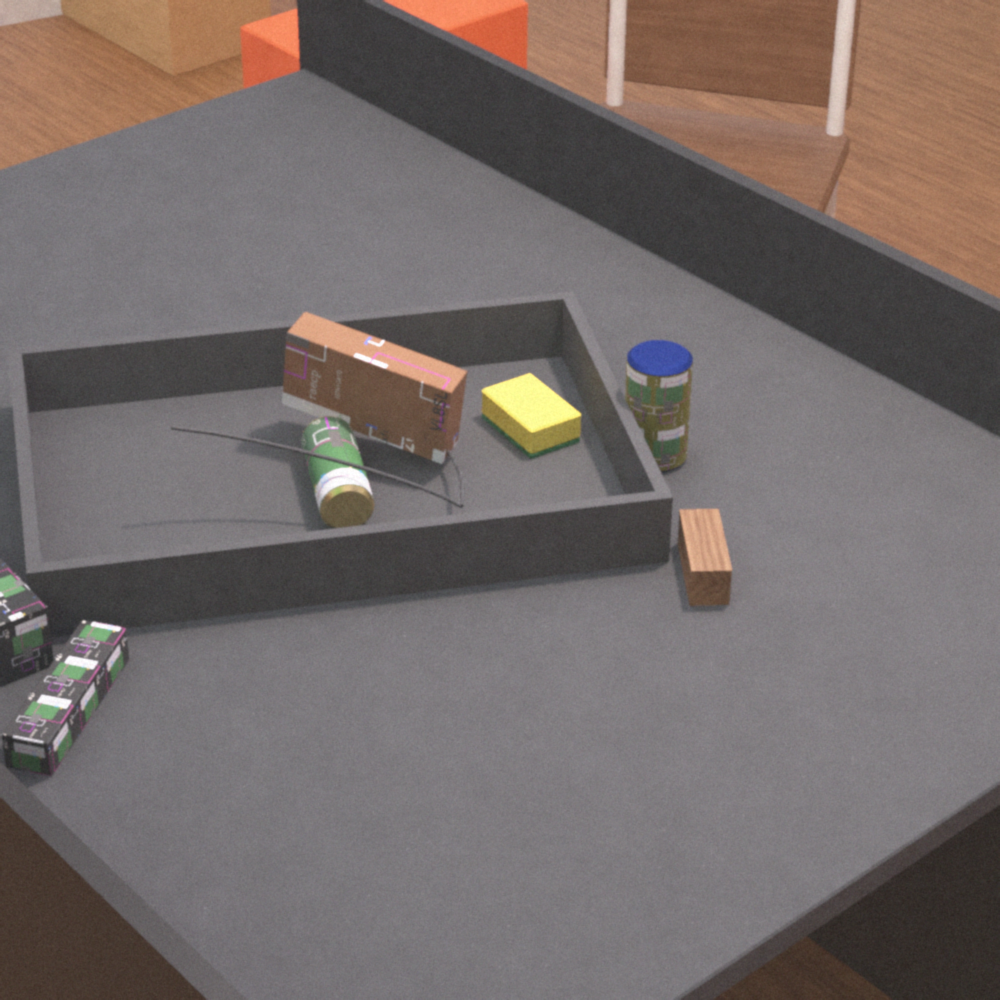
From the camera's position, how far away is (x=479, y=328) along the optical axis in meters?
2.522

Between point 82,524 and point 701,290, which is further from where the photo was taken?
point 701,290

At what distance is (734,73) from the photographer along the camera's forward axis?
3.936 metres

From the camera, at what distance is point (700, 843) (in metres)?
1.934

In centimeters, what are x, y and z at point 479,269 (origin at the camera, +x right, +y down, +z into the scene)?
(-2.4, -26.7, 273.0)

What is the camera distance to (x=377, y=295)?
8.786 ft

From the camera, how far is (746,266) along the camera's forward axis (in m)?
2.648

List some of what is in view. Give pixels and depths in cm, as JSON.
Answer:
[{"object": "box", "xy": [373, 386], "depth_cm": 233.6}, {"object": "can", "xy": [661, 398], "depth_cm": 232.8}]

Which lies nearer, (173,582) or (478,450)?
(173,582)

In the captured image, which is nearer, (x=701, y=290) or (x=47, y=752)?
(x=47, y=752)

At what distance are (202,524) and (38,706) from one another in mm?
339

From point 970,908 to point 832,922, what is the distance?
0.861 ft

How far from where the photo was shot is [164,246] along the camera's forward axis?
9.088 ft

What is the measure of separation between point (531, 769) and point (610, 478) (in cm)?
44.8

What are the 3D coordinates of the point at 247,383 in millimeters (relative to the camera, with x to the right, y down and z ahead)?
(-268, -124, 2499)

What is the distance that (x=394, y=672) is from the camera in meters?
2.115

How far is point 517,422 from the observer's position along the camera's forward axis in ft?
7.858

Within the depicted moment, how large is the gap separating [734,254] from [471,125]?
45.9 centimetres
